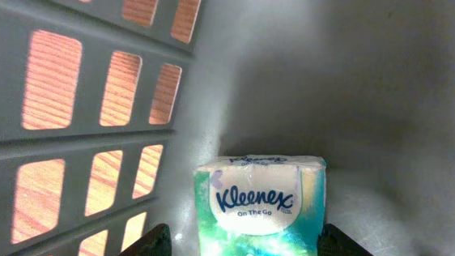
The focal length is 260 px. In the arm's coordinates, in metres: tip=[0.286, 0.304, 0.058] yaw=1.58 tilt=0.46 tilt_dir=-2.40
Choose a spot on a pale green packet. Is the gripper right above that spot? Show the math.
Pale green packet: at (261, 194)
Going straight down, the gripper lands at: (239, 239)
Gap right in the picture ~ 0.007 m
Gap up in the picture ~ 0.017 m
Picture right, in the arm's axes = (cos(yaw), sin(yaw)) = (cos(1.58), sin(1.58)) = (-0.009, 1.000)
Picture up, in the arm's axes = (-sin(yaw), cos(yaw)) = (-1.000, -0.009)
Move = gap right * picture right + gap up * picture up = 0.007 * (-0.009, 1.000) + 0.017 * (-1.000, -0.009) = (-0.017, 0.007) m
Target = tip + move = (0.286, 0.304) + (-0.017, 0.007) = (0.269, 0.311) m
Length of the move = sqrt((-0.017)**2 + 0.007**2) = 0.018 m
Lined up (within 0.02 m)? 0.018 < 0.02, so yes
